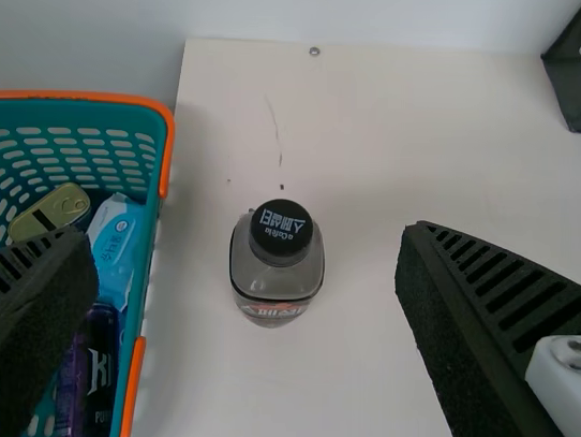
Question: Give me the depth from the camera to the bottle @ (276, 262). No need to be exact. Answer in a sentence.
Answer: Along the camera's viewing axis, the bottle @ (276, 262) is 25cm out.

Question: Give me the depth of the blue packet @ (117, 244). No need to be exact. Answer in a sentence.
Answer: Along the camera's viewing axis, the blue packet @ (117, 244) is 51cm out.

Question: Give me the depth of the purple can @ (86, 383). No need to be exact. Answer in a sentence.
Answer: Along the camera's viewing axis, the purple can @ (86, 383) is 43cm out.

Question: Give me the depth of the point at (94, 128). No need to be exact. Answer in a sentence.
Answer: Along the camera's viewing axis, the point at (94, 128) is 47cm out.

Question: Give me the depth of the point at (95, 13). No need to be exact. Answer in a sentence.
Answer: Along the camera's viewing axis, the point at (95, 13) is 50cm out.

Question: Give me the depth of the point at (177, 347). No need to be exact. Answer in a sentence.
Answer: Along the camera's viewing axis, the point at (177, 347) is 38cm out.

